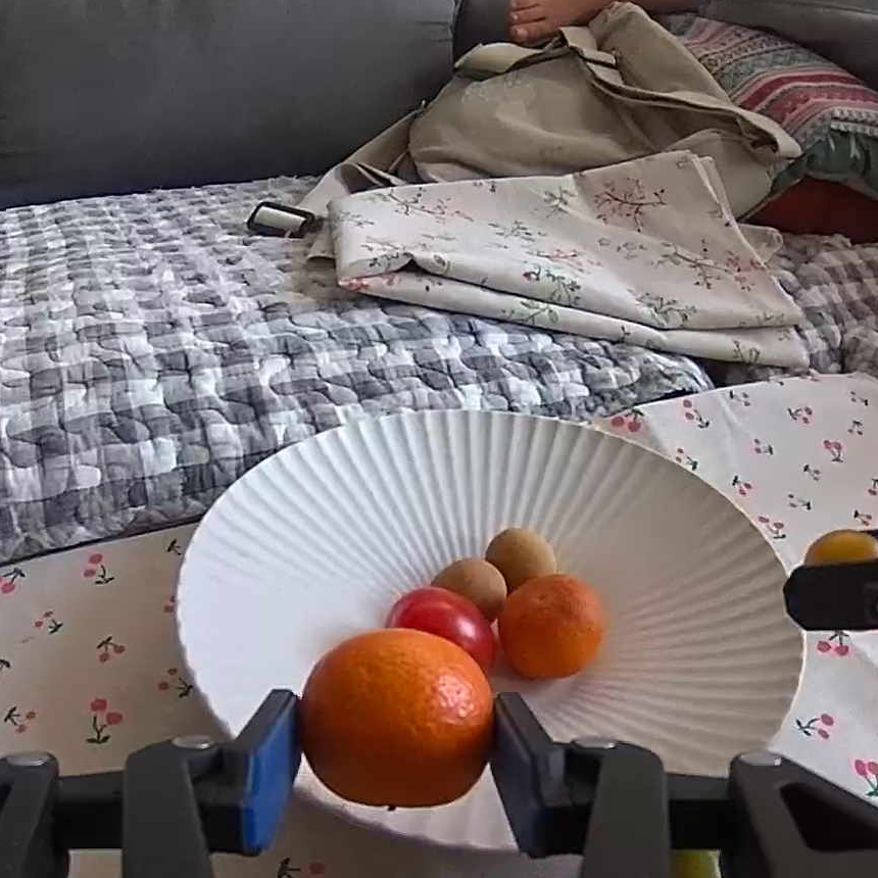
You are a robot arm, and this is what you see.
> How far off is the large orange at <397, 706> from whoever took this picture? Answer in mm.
129 millimeters.
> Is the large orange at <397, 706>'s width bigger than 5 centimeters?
No.
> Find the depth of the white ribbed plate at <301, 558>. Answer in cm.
28.1 centimeters.
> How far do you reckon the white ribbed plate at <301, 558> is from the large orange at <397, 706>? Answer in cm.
15.7 centimeters.
